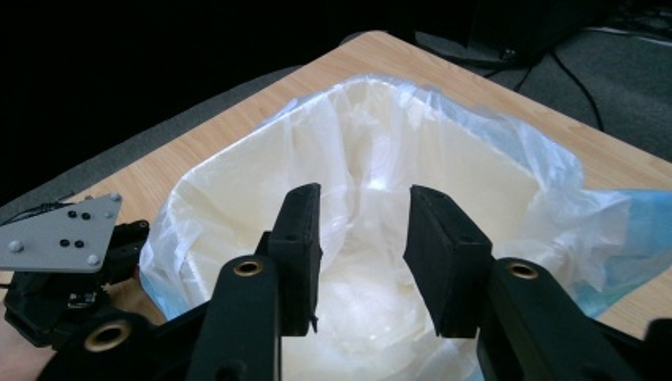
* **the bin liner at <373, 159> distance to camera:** 24.5 centimeters
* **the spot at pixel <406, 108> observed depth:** 21.2 centimeters
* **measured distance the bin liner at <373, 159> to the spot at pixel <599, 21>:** 195.7 centimeters
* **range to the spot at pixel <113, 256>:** 26.3 centimeters
